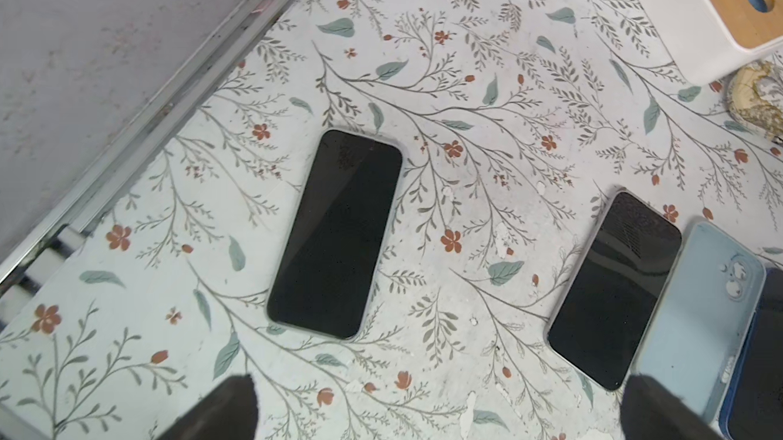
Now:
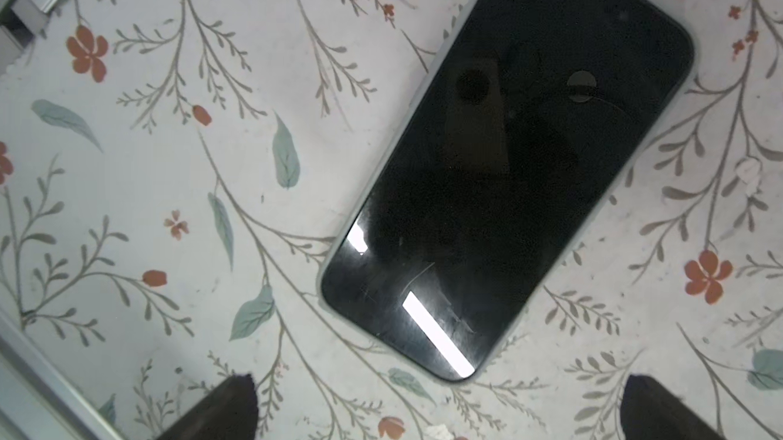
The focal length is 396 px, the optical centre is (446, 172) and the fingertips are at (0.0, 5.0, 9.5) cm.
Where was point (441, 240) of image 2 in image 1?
[324, 264]
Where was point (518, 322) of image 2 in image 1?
[375, 295]
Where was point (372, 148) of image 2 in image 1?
[281, 235]
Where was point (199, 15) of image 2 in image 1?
[183, 201]
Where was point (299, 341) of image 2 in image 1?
[258, 361]
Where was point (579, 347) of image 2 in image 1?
[410, 299]
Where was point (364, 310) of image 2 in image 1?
[293, 314]
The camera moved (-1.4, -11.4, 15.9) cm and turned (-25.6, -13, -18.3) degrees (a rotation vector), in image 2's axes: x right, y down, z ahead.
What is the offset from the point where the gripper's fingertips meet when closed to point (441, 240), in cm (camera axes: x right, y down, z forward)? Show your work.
In image 1: (324, 264)
Lens distortion: small
Without the rotation = (324, 264) rotated by (25.6, 13, 18.3) degrees = (423, 58)
Disparity in y = 58 - 240 = -182 px
Pixels from centre = 58 - 172 = -114 px
Depth = (focal length * move down - pixels from centre * move ahead) / disparity = (396 * (-11.4) - (-114) * 15.9) / (-182) = (-4514.4 - (-1812.6)) / (-182) = -2701.8 / (-182) = 14.8 cm
Right of the camera = (x - centre x) * depth / focal length = (441 - 446) * 14.8 / 396 = -0.2 cm
Down from the camera = (y - centre y) * depth / focal length = (240 - 172) * 14.8 / 396 = 2.5 cm
Offset = (right, down, depth) - fingertips = (-0.2, 2.5, 14.8) - (0.0, 5.0, 9.5) = (-0.2, -2.5, 5.3) cm
Between the fingers? no
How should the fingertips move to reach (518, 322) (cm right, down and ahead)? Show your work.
In image 1: (375, 295)
Lens distortion: small
Without the rotation = (375, 295) rotated by (25.6, 13, 18.3) degrees = (461, 103)
Disparity in y = 103 - 322 = -219 px
Pixels from centre = 103 - 172 = -69 px
Depth = (focal length * move down - pixels from centre * move ahead) / disparity = (396 * (-11.4) - (-69) * 15.9) / (-219) = (-4514.4 - (-1097.1)) / (-219) = -3417.3 / (-219) = 15.6 cm
Right of the camera: about 2.9 cm
Down from the camera: about 5.5 cm
Offset = (right, down, depth) - fingertips = (2.9, 5.5, 15.6) - (0.0, 5.0, 9.5) = (2.9, 0.5, 6.1) cm
Between the fingers? no
